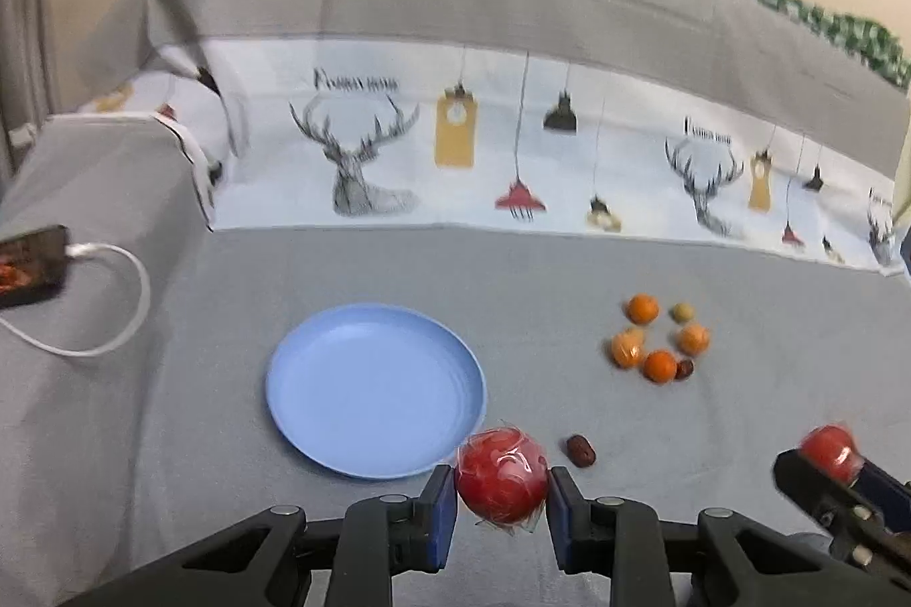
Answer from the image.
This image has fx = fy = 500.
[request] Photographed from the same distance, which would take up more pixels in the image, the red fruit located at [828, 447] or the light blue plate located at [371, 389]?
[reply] The light blue plate.
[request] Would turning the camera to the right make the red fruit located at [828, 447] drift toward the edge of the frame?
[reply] No.
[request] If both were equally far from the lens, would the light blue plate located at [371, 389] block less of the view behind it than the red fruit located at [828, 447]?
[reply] No.
